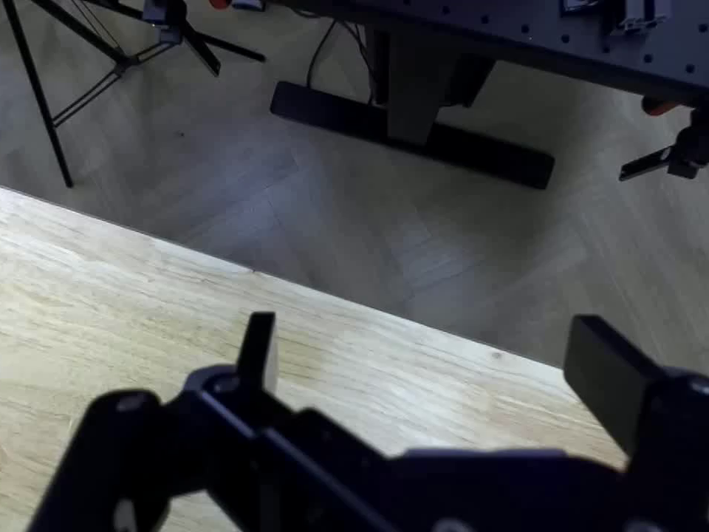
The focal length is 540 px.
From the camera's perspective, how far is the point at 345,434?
9.3 centimetres

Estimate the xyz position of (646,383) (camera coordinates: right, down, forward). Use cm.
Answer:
(6.6, 2.7, 12.8)

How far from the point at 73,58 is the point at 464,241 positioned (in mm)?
1058

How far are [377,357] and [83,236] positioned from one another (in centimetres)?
30.2

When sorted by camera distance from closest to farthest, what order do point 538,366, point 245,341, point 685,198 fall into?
point 245,341, point 538,366, point 685,198

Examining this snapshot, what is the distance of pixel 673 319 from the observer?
4.140ft

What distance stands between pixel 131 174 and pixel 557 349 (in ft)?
3.597

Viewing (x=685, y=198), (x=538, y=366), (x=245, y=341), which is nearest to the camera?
(x=245, y=341)

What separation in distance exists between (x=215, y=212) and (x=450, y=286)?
59.0 cm

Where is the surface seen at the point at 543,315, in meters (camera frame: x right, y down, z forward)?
(0.432, 0.113, 1.268)

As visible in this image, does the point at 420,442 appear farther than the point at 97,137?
No

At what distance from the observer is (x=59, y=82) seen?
1314 millimetres

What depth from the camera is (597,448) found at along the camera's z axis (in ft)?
1.566

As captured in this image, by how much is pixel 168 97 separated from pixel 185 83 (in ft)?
0.186

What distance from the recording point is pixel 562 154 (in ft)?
4.180

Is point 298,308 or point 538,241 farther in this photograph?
point 538,241

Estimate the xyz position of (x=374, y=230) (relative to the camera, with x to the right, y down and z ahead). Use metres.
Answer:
(0.045, -0.083, 1.287)

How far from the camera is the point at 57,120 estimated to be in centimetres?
124.3

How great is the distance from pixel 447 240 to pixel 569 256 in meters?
0.278

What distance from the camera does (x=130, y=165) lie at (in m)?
1.315

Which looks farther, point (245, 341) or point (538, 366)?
point (538, 366)

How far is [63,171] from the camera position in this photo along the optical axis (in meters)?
1.257

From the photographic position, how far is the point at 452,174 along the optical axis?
1282 mm
